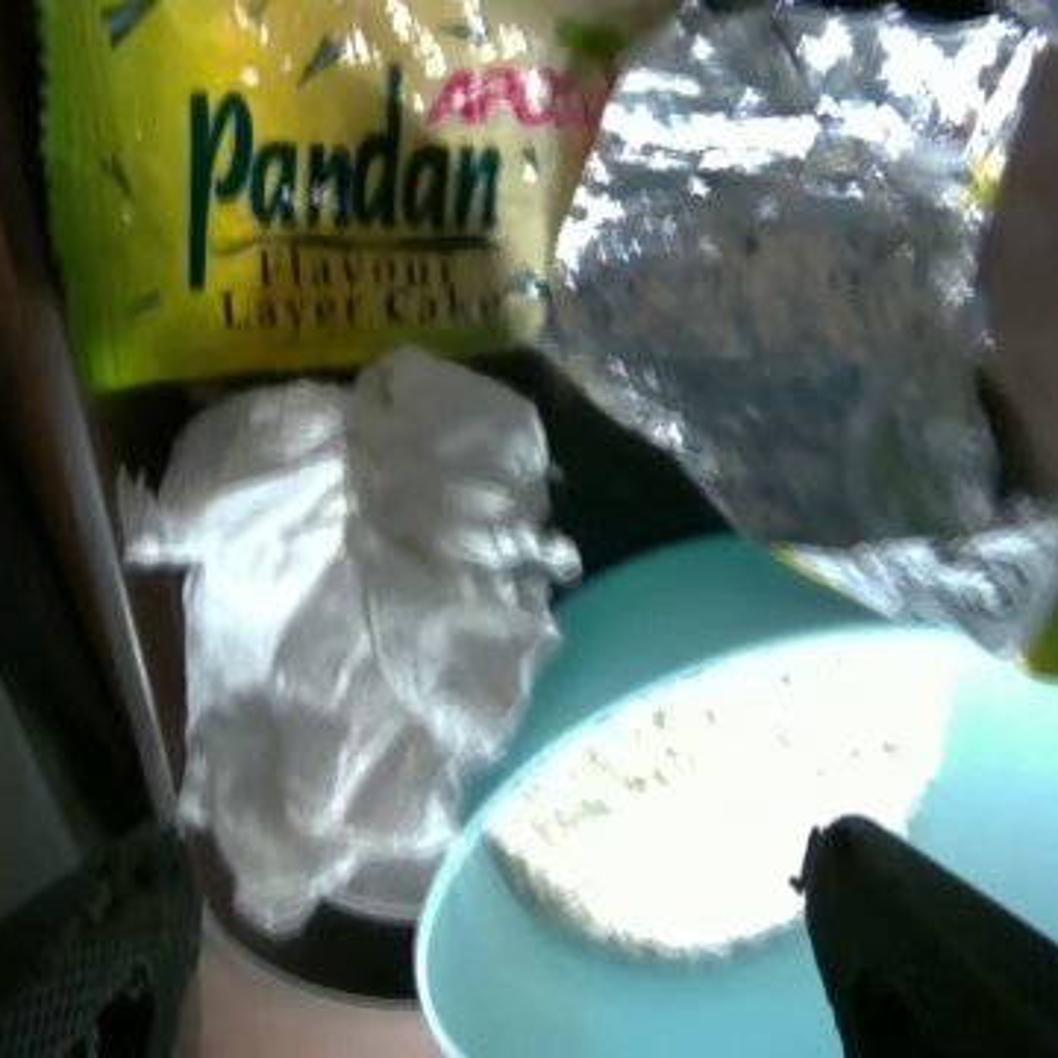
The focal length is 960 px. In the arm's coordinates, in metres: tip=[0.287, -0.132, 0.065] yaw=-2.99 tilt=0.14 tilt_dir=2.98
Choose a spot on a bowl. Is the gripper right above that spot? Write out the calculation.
Bowl: pixel (1038, 821)
Spot straight below the gripper: (463, 730)
Error right in the picture ≈ 0.106 m
Error up in the picture ≈ -0.051 m
Picture right, in the arm's axes = (cos(yaw), sin(yaw)) = (cos(-2.99), sin(-2.99)) = (-0.989, -0.151)
Picture up, in the arm's axes = (-sin(yaw), cos(yaw)) = (0.151, -0.989)
Move = error right × picture right + error up × picture up = 0.106 × (-0.989, -0.151) + (-0.051) × (0.151, -0.989) = (-0.113, 0.034) m
Target = tip + move = (0.287, -0.132) + (-0.113, 0.034) = (0.174, -0.098) m
Length of the move = √((-0.113)² + 0.034²) = 0.118 m
Lined up (within 0.02 m)? 0.118 ≥ 0.02, so no
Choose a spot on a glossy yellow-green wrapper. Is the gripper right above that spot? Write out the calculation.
Glossy yellow-green wrapper: pixel (315, 151)
Spot straight below the gripper: (463, 730)
Error right in the picture ≈ -0.013 m
Error up in the picture ≈ 0.059 m
Picture right, in the arm's axes = (cos(yaw), sin(yaw)) = (cos(-2.99), sin(-2.99)) = (-0.989, -0.151)
Picture up, in the arm's axes = (-sin(yaw), cos(yaw)) = (0.151, -0.989)
Move = error right × picture right + error up × picture up = -0.013 × (-0.989, -0.151) + 0.059 × (0.151, -0.989) = (0.022, -0.056) m
Target = tip + move = (0.287, -0.132) + (0.022, -0.056) = (0.309, -0.188) m
Length of the move = √(0.022² + (-0.056)²) = 0.060 m
Lined up (within 0.02 m)? 0.060 ≥ 0.02, so no
